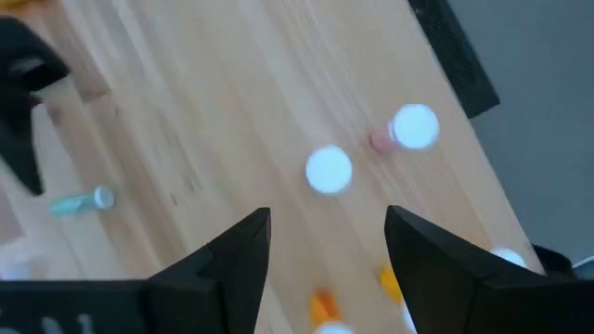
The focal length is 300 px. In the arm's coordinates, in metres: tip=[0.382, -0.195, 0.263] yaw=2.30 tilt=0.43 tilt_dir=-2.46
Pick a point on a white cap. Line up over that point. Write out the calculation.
White cap: pixel (329, 168)
Spot straight below the gripper: (311, 204)
Offset right in the image ~ 0.007 m
Offset up in the image ~ 0.022 m
Image right, in the arm's axes = (cos(yaw), sin(yaw)) = (cos(2.30), sin(2.30)) = (-0.666, 0.746)
Image up, in the arm's axes = (-sin(yaw), cos(yaw)) = (-0.746, -0.666)
Move = offset right * image right + offset up * image up = 0.007 * (-0.666, 0.746) + 0.022 * (-0.746, -0.666) = (-0.021, -0.009) m
Target = tip + move = (0.382, -0.195) + (-0.021, -0.009) = (0.361, -0.204) m
Length of the move = sqrt((-0.021)**2 + (-0.009)**2) = 0.023 m
Lined up before the move (within 0.02 m)? 0.023 >= 0.02, so no
